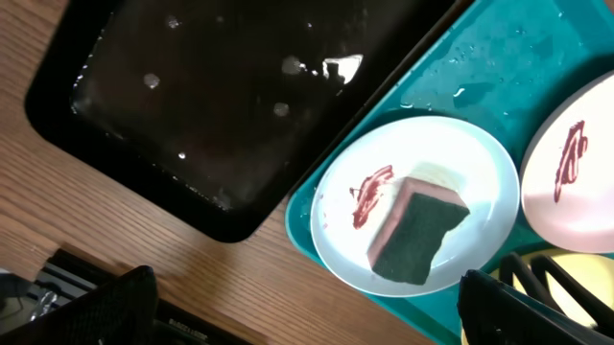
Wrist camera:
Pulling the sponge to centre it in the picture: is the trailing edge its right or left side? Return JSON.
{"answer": "right"}
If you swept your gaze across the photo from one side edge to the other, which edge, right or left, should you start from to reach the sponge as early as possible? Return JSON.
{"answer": "right"}
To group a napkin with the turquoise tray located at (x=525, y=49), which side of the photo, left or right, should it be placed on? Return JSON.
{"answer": "right"}
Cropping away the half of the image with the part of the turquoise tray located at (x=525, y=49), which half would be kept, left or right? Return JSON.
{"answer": "left"}
